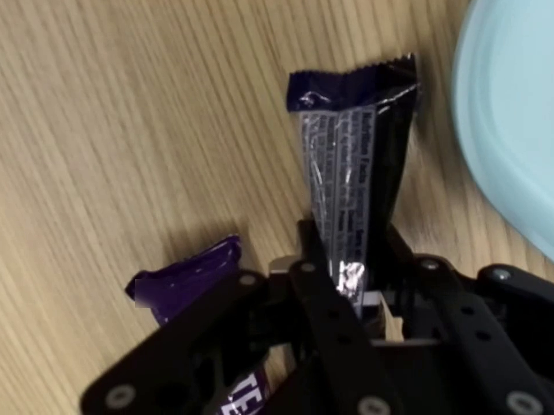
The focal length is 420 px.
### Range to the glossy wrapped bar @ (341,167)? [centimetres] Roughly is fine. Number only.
14

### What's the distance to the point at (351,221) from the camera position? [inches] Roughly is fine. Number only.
6

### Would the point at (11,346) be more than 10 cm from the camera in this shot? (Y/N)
Y

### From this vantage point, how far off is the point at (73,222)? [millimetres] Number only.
176

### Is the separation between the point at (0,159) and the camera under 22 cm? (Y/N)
Y

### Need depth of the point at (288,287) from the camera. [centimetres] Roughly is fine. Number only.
12

